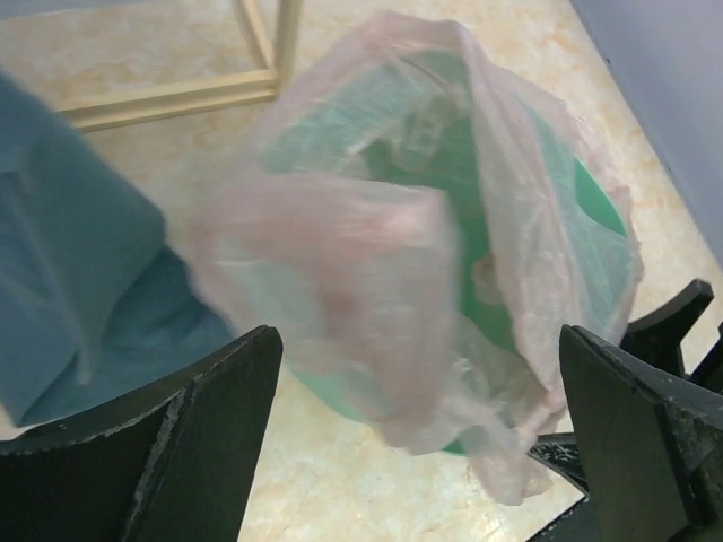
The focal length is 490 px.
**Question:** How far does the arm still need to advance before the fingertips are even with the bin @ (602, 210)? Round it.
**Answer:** Approximately 0.16 meters.

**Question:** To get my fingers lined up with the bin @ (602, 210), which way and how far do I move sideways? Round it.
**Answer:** That's 0.12 meters to the right.

